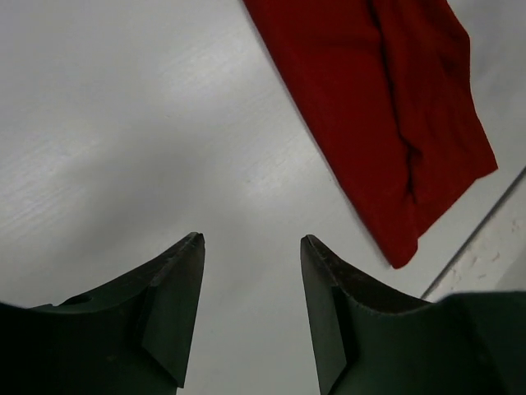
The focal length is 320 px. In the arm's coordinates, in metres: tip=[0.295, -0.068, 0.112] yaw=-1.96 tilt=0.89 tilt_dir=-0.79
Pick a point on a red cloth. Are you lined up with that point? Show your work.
Red cloth: at (375, 70)
Going straight down, the gripper lands at: (198, 212)
Gap right in the image ≈ 0.173 m
Gap up in the image ≈ 0.125 m
Image right, in the arm's axes = (cos(yaw), sin(yaw)) = (cos(-1.96), sin(-1.96)) = (-0.379, -0.925)
Image up, in the arm's axes = (-sin(yaw), cos(yaw)) = (0.925, -0.379)
Move = gap right * image right + gap up * image up = 0.173 * (-0.379, -0.925) + 0.125 * (0.925, -0.379) = (0.050, -0.207) m
New position = tip + move = (0.295, -0.068) + (0.050, -0.207) = (0.345, -0.275) m
Distance to move = sqrt(0.050^2 + (-0.207)^2) = 0.213 m
Lined up (within 0.02 m)? 0.213 >= 0.02, so no
